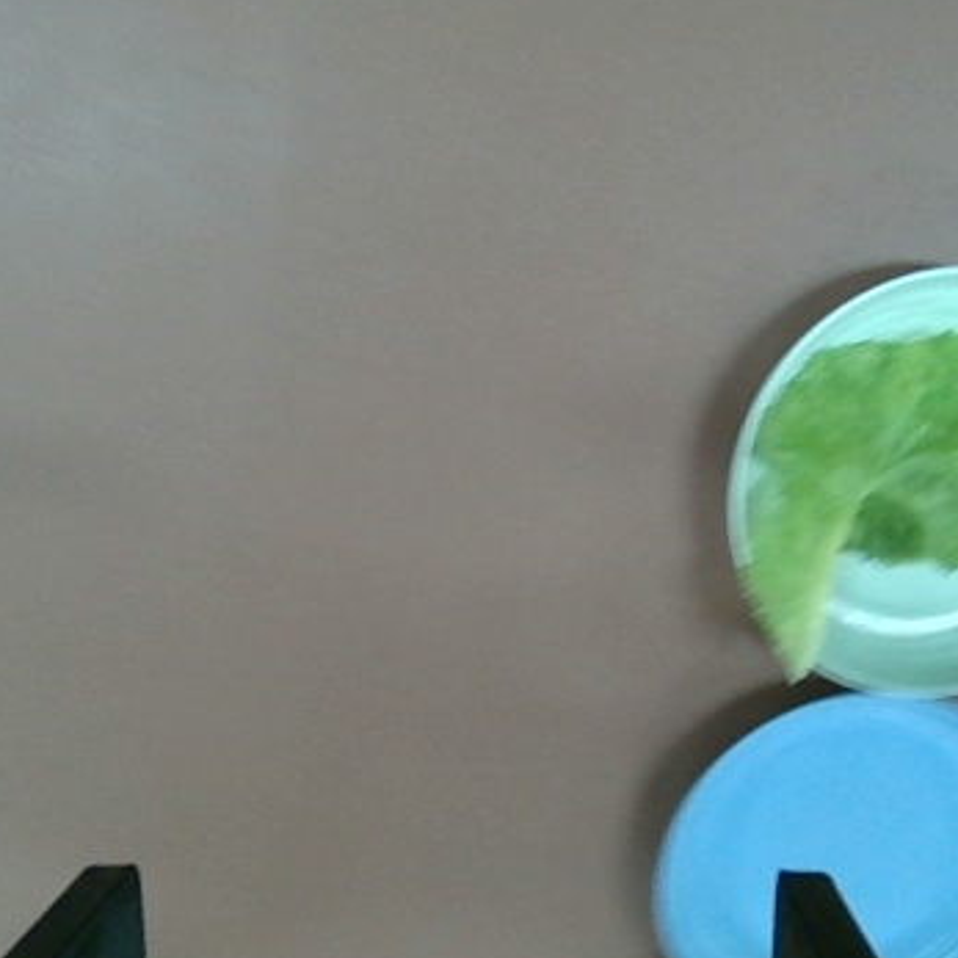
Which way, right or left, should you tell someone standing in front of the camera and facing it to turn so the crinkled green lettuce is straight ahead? left
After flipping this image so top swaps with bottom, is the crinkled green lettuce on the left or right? right
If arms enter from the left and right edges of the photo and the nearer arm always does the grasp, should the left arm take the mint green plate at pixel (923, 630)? no
